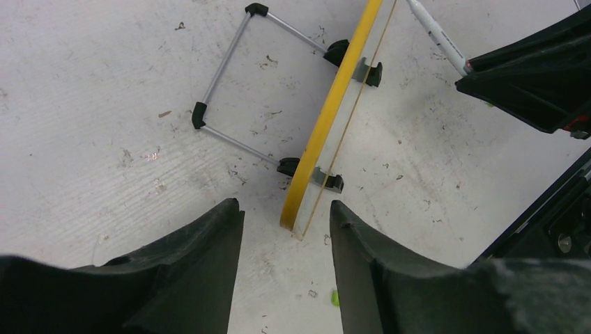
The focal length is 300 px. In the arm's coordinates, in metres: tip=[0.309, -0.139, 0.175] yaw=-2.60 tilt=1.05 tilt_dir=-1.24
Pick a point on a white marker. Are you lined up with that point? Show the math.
White marker: pixel (438, 35)
Where the gripper would land if it went straight down: (234, 207)
Offset right in the picture ≈ 0.133 m
Offset up in the picture ≈ 0.135 m
Picture right, in the arm's axes = (cos(yaw), sin(yaw)) = (cos(-2.60), sin(-2.60)) = (-0.857, -0.516)
Picture up, in the arm's axes = (-sin(yaw), cos(yaw)) = (0.516, -0.857)
Move = offset right × picture right + offset up × picture up = 0.133 × (-0.857, -0.516) + 0.135 × (0.516, -0.857) = (-0.044, -0.184) m
Goal = tip + move = (0.309, -0.139) + (-0.044, -0.184) = (0.265, -0.323) m
Distance to move = √((-0.044)² + (-0.184)²) = 0.189 m
Lined up (within 0.02 m)? 0.189 ≥ 0.02, so no
